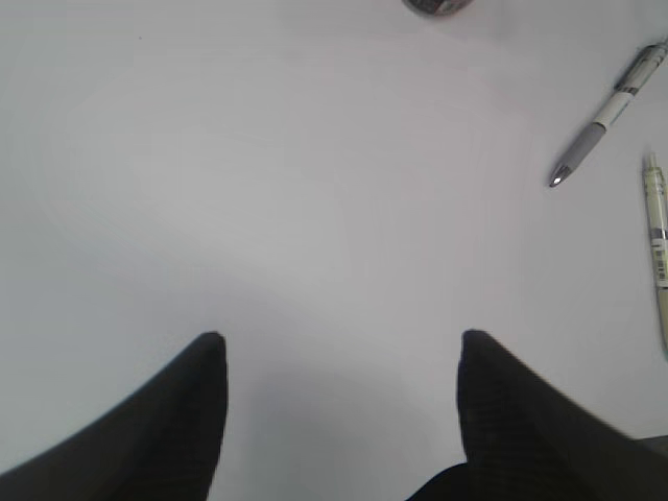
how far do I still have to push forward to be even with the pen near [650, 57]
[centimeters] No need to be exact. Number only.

27

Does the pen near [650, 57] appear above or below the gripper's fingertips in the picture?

above

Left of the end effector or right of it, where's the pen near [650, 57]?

right

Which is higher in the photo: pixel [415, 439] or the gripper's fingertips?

the gripper's fingertips

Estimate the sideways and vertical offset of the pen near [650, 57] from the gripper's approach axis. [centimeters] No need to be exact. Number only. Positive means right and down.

[21, -6]

